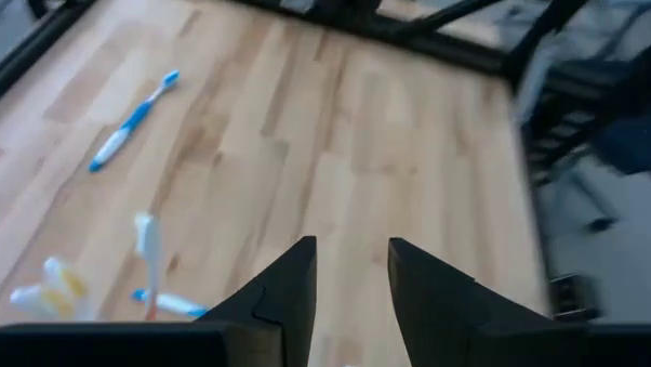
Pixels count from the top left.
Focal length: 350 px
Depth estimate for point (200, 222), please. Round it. Point (200, 222) sits 16 inches from the camera.
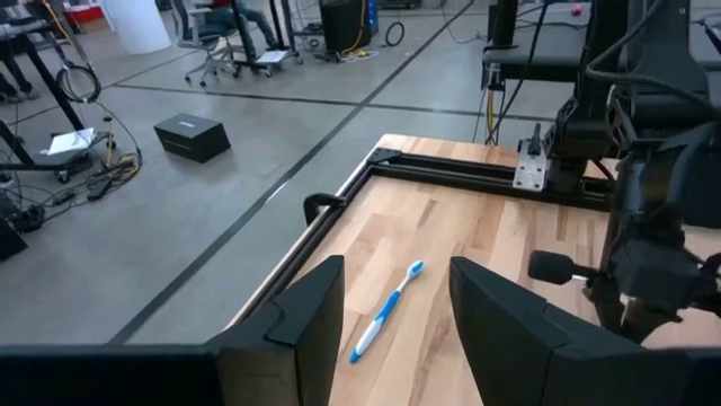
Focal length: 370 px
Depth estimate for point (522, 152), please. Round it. Point (522, 152) sits 29 inches from the camera.
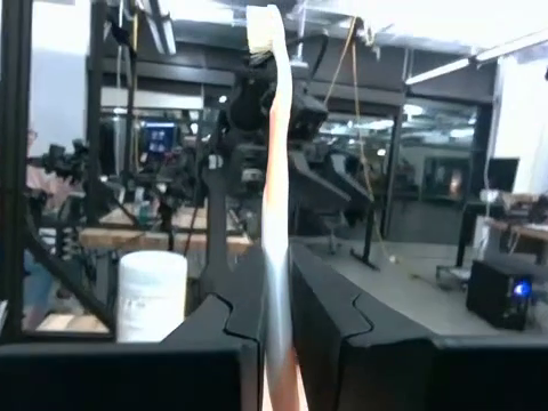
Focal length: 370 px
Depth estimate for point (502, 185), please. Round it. Point (502, 185) sits 157 inches from the camera.
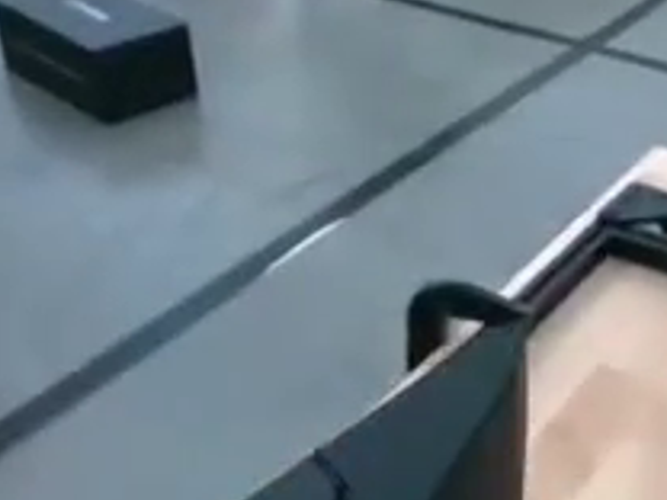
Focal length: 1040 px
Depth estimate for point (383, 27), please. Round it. Point (383, 27) sits 133 inches from the camera.
